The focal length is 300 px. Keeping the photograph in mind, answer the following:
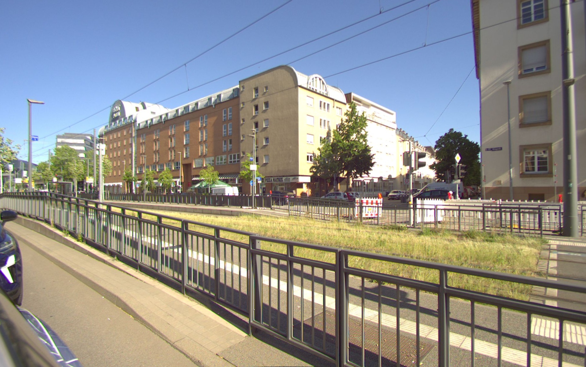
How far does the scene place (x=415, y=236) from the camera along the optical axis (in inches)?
377

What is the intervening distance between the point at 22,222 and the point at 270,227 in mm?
9337

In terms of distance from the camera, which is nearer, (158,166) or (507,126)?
(507,126)

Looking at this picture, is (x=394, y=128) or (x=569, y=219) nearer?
(x=569, y=219)

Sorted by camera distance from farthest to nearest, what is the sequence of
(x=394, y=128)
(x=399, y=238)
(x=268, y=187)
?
(x=394, y=128), (x=268, y=187), (x=399, y=238)

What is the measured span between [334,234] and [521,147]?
17.1m

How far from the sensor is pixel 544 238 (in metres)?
8.48

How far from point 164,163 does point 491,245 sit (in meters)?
71.8

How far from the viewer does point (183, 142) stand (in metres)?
65.3

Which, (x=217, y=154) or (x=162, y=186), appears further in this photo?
(x=162, y=186)

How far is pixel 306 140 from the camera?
44281mm

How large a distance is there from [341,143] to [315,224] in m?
31.3

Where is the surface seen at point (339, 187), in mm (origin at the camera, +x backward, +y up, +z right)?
(-57456, -863, 9694)

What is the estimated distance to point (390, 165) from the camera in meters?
68.6

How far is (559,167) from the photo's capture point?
725 inches

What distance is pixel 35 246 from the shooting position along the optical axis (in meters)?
7.56

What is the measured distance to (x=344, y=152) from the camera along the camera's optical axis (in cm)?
4511

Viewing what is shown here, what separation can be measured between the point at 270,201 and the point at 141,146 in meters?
72.6

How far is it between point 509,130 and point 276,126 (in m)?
30.9

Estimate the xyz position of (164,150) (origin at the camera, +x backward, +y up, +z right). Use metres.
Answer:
(-70.84, 7.23, -28.83)

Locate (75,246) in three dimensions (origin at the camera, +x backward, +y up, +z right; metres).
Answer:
(-6.75, -1.37, -4.72)

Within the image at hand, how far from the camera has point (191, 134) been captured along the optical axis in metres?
63.0

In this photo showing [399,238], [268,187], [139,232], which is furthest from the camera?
[268,187]
